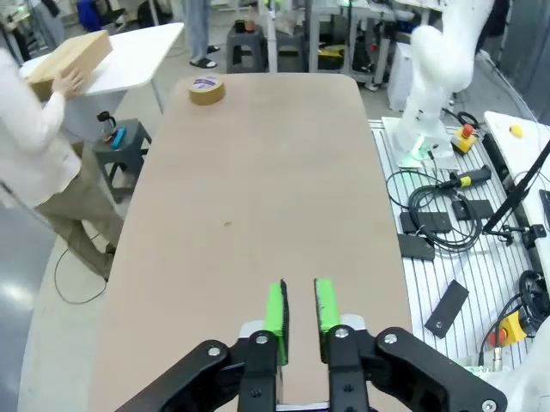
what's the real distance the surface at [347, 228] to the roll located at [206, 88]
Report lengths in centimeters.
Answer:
57.3 centimetres
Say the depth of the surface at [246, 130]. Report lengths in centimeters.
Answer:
81.1 centimetres
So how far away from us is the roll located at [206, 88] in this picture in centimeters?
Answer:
85.7 centimetres
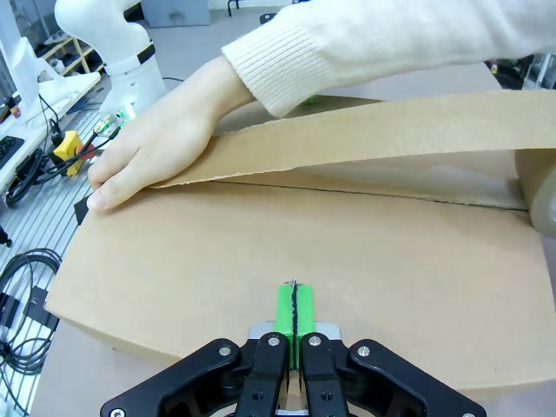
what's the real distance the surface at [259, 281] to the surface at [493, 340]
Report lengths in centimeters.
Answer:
13.6 centimetres
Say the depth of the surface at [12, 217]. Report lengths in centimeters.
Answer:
57.2 centimetres
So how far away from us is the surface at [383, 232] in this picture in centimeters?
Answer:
18.3 centimetres
